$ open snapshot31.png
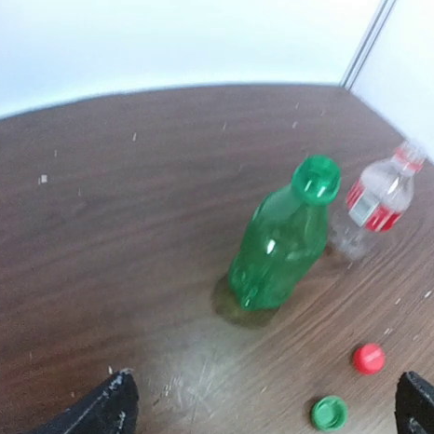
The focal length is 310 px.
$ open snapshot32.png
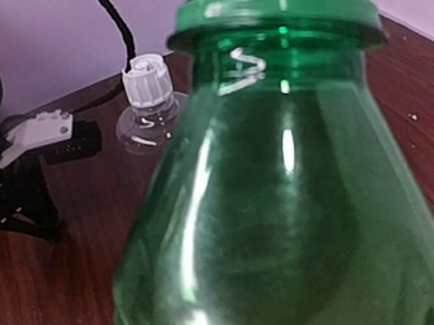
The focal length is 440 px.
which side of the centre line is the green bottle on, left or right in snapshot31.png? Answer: right
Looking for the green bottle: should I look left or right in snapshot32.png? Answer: right
